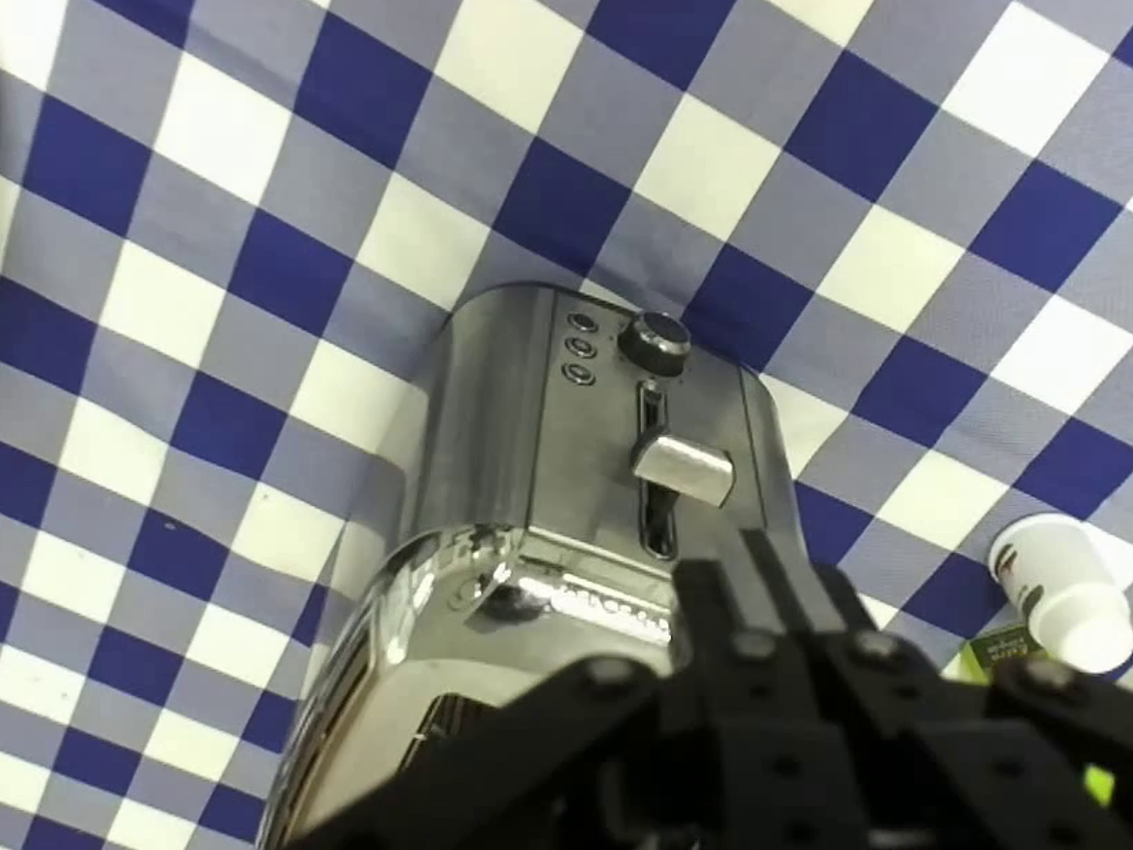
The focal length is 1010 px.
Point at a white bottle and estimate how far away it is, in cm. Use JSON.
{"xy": [1058, 585], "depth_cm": 42.3}
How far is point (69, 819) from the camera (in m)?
0.59
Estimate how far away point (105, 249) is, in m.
0.41
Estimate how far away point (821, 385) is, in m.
0.43
